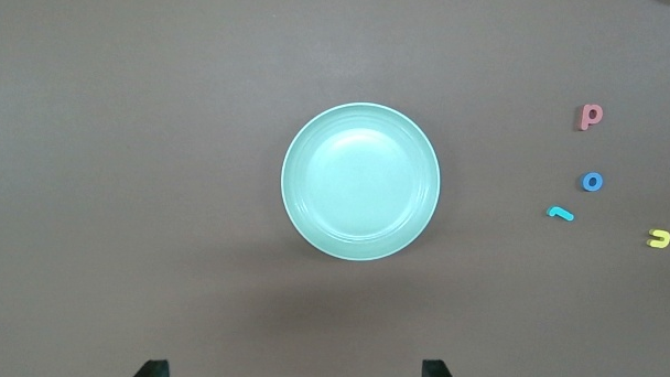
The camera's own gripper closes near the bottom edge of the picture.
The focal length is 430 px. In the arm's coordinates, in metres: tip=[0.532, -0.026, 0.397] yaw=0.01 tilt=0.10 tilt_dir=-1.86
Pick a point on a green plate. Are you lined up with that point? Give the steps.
Green plate: pixel (360, 174)
Where the gripper would land: (324, 201)
Offset right in the picture ~ 0.047 m
Offset up in the picture ~ 0.034 m
Picture right, in the arm's axes = (cos(yaw), sin(yaw)) = (cos(0.01), sin(0.01)) = (1.000, 0.010)
Picture up, in the arm's axes = (-sin(yaw), cos(yaw)) = (-0.010, 1.000)
Move = offset right * picture right + offset up * picture up = 0.047 * (1.000, 0.010) + 0.034 * (-0.010, 1.000) = (0.047, 0.034) m
Goal = tip + move = (0.532, -0.026) + (0.047, 0.034) = (0.579, 0.008) m
Distance to move = sqrt(0.047**2 + 0.034**2) = 0.058 m
Lined up (within 0.02 m)? 0.058 >= 0.02, so no
